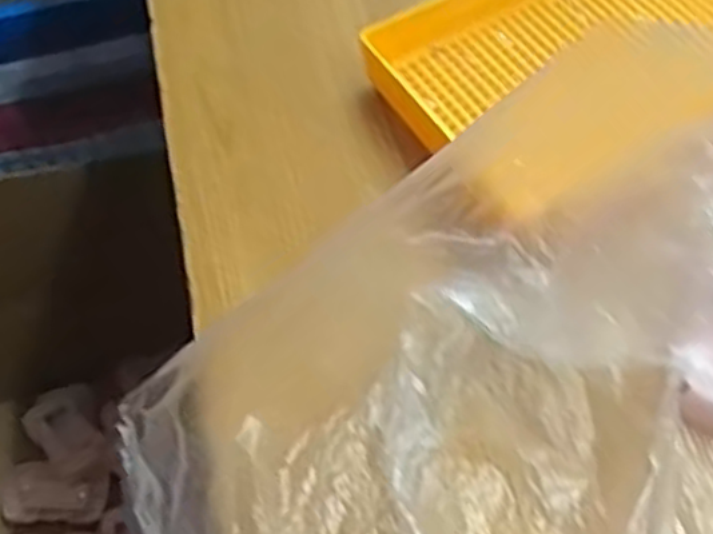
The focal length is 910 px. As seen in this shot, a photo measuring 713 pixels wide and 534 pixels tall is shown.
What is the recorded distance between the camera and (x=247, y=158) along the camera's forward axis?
50.3cm

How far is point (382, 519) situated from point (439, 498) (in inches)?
0.97

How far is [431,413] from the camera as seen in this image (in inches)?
15.61

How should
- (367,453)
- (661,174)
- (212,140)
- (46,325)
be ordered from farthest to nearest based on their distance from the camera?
(46,325) → (212,140) → (367,453) → (661,174)

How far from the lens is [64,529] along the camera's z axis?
909mm

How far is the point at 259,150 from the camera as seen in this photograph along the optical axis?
50.4cm

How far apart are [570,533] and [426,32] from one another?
0.904 ft

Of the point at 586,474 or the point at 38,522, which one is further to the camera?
the point at 38,522

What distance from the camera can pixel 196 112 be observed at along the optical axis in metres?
0.506

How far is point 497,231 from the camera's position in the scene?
36.7cm

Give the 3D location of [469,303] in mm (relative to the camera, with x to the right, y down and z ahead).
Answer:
(49, 15, 393)

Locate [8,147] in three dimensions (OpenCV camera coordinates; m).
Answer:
(-0.443, -0.156, 1.210)

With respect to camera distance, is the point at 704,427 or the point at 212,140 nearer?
the point at 704,427

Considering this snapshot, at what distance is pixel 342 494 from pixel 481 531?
59mm

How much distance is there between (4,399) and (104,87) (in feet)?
1.348

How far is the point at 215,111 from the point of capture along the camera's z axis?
508 mm

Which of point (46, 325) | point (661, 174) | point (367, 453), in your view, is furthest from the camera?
point (46, 325)

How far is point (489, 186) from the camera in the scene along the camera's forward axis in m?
0.344

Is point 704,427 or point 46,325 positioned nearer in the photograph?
point 704,427

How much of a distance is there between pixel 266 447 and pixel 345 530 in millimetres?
46

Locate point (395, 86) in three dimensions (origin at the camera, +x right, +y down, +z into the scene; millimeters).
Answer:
(23, -104, 516)

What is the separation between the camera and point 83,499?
927 mm

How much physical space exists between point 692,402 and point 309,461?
16.4cm
